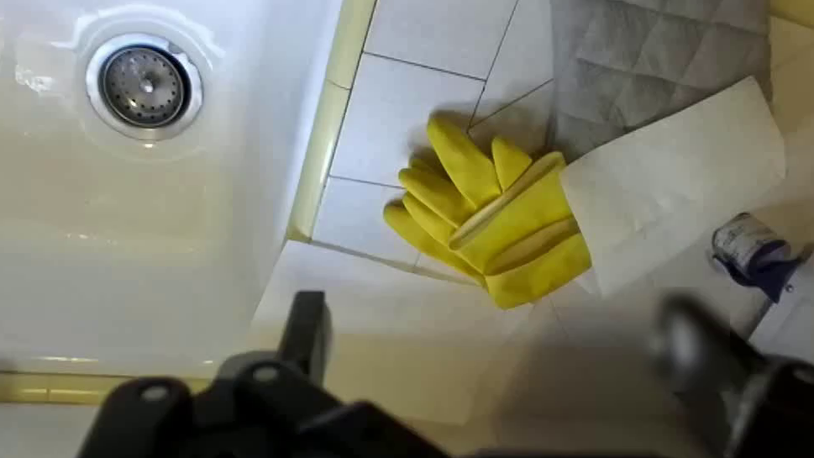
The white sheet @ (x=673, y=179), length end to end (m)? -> Somewhere around 0.187 m.
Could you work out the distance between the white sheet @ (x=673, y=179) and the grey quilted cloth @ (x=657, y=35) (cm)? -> Just about 12.4 cm.
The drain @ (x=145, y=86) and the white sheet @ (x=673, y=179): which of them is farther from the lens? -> The drain is deeper.
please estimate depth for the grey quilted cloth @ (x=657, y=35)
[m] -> Depth: 0.475 m.
